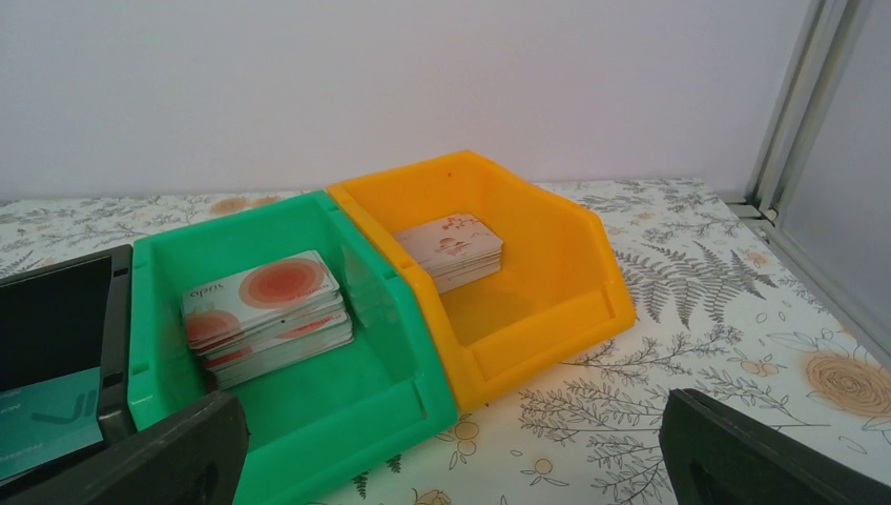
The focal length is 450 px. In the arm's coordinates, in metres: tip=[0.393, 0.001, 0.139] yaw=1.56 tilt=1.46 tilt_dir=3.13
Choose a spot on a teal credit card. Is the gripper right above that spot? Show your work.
Teal credit card: at (47, 409)
Spot straight below the gripper: below the picture
Gap right in the picture ≈ -0.229 m
Gap up in the picture ≈ 0.095 m
Picture right, in the arm's axes = (cos(yaw), sin(yaw)) = (cos(1.56), sin(1.56)) = (0.011, 1.000)
Picture up, in the arm's axes = (-sin(yaw), cos(yaw)) = (-1.000, 0.011)
Move = gap right · picture right + gap up · picture up = -0.229 · (0.011, 1.000) + 0.095 · (-1.000, 0.011) = (-0.098, -0.228) m
New position = tip + move = (0.393, 0.001) + (-0.098, -0.228) = (0.295, -0.227) m
Distance to move = √((-0.098)² + (-0.228)²) = 0.248 m
Lined up (within 0.02 m)? 0.248 ≥ 0.02, so no
